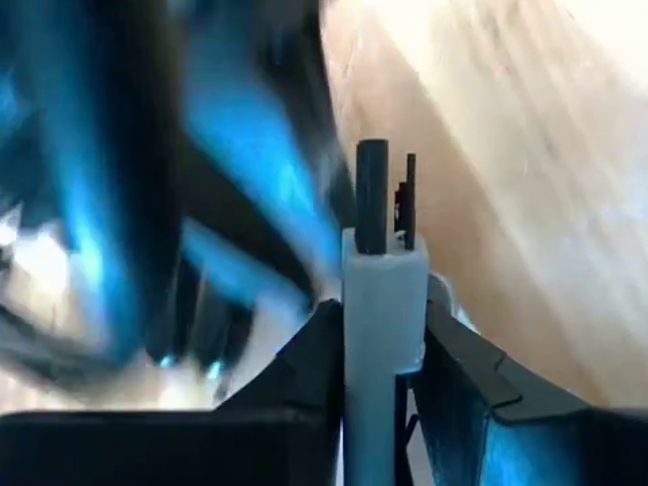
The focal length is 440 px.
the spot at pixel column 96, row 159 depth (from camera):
3.7 inches
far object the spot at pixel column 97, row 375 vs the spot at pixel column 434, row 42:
the spot at pixel column 97, row 375
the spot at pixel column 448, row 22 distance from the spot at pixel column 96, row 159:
4.4 inches
